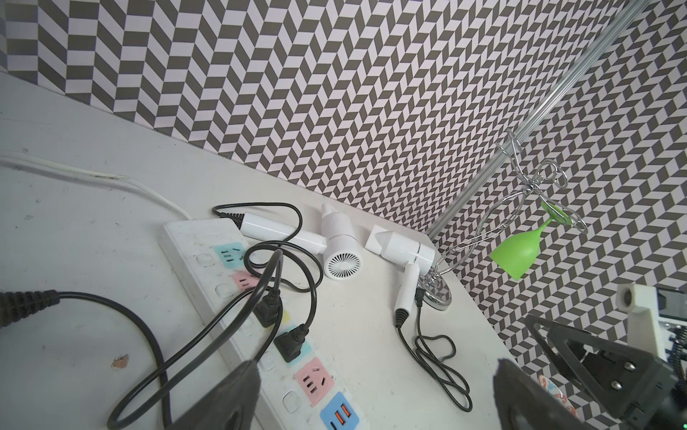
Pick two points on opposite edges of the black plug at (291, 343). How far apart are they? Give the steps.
Actual span: about 3.3 cm
Edge pixels: (279, 351), (305, 336)
Span in the image = sqrt((305 - 279)^2 + (351 - 336)^2) = 30 px
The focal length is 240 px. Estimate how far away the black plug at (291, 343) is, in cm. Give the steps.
Distance from the camera = focal length * actual span / span in the image = 240 * 3.3 / 30 = 26.4 cm
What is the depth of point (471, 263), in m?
0.892
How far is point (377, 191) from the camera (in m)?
0.754
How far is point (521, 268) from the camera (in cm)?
56.1
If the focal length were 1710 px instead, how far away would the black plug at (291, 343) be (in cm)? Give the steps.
Distance from the camera = focal length * actual span / span in the image = 1710 * 3.3 / 30 = 188.1 cm
